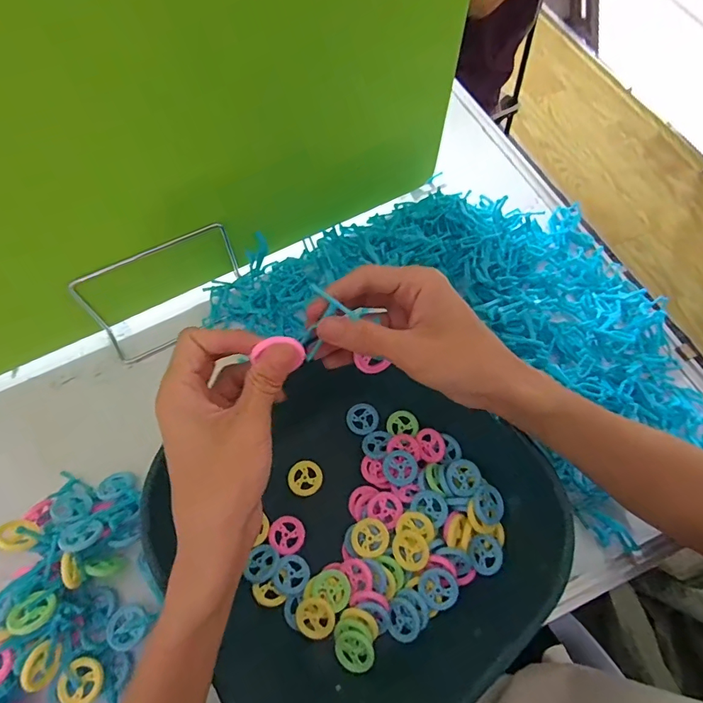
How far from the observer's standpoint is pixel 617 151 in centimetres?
129.2

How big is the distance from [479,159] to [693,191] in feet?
3.235

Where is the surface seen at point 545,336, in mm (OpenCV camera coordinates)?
(195, -15, 447)

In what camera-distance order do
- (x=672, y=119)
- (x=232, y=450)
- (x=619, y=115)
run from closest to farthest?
(x=232, y=450) < (x=619, y=115) < (x=672, y=119)

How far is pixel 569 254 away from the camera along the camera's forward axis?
50.3 centimetres

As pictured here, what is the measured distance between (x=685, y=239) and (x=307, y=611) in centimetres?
130.0

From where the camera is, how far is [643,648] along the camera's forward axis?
555 mm

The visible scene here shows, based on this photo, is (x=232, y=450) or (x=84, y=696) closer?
(x=232, y=450)

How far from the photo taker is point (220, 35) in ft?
1.425

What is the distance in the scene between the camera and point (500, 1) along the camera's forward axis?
2.400 ft

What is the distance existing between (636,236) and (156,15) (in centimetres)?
119.2

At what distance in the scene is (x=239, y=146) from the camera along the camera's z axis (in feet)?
1.571

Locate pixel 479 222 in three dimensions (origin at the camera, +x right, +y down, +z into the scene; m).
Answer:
(0.135, -0.136, 0.470)

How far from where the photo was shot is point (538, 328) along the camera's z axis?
1.423 feet

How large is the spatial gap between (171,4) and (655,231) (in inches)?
47.98

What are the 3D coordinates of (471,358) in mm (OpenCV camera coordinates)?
(68, 4, 251)

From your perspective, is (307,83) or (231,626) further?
(307,83)

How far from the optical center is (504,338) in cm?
43.1

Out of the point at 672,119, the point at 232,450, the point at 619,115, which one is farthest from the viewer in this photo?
the point at 672,119

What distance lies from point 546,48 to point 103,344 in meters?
1.615

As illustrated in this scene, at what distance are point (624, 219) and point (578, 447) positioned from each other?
3.730 ft

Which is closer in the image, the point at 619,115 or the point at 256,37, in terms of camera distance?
the point at 256,37

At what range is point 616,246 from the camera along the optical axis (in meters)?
1.173
